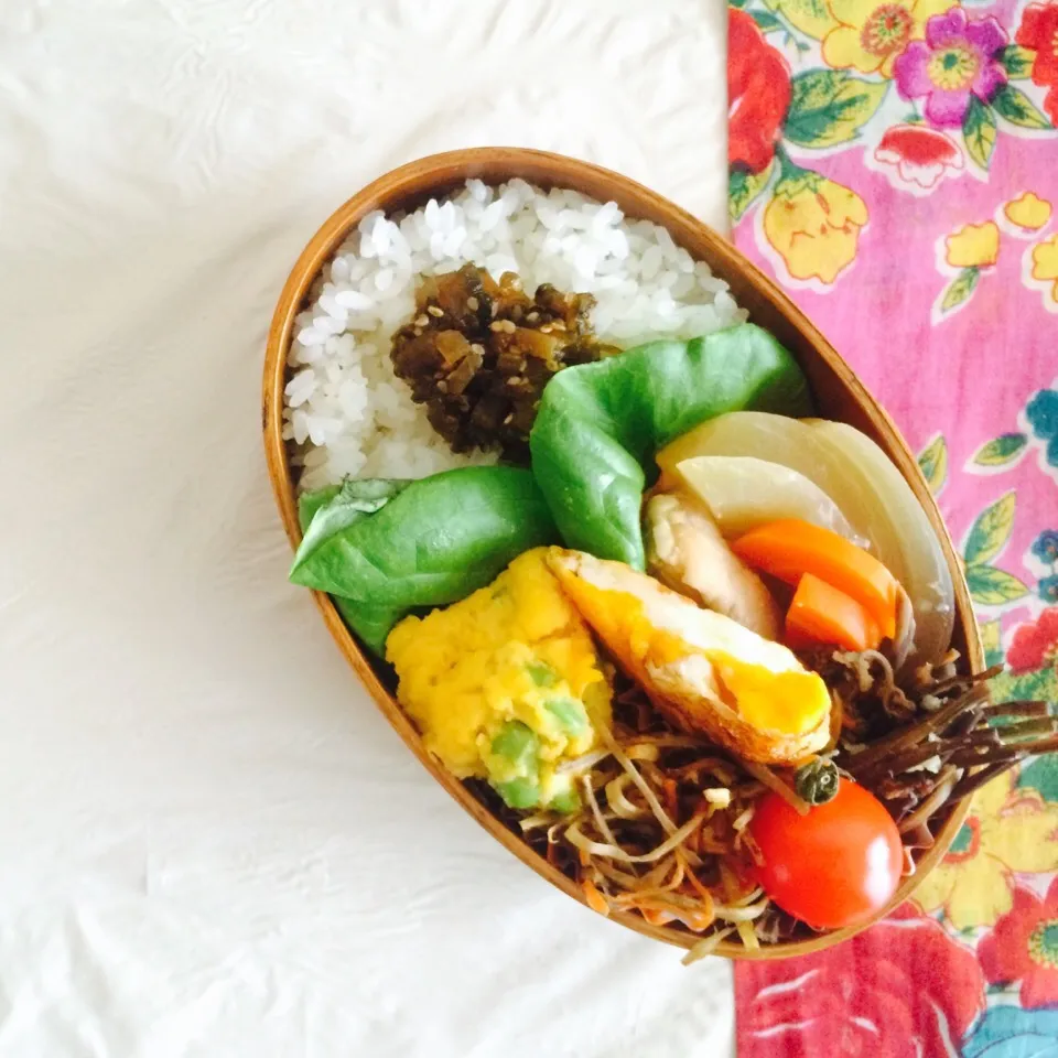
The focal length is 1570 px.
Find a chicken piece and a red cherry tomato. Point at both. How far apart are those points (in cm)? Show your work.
Chicken piece: at (700, 662), depth ≈ 28.0 cm
Red cherry tomato: at (829, 856), depth ≈ 28.4 cm
Gap across the image ≈ 4.3 cm
Depth gap = 28.4 − 28.0 = 0.4 cm
Distance = √(gap across the image² + depth gap²) = √(4.3² + 0.4²) = 4.3 cm
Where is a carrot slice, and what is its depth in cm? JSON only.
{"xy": [822, 563], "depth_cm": 29.6}
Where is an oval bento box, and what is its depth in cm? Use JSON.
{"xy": [764, 313], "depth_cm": 33.4}
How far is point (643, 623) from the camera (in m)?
0.283
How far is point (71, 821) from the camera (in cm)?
32.5
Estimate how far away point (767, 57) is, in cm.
36.8
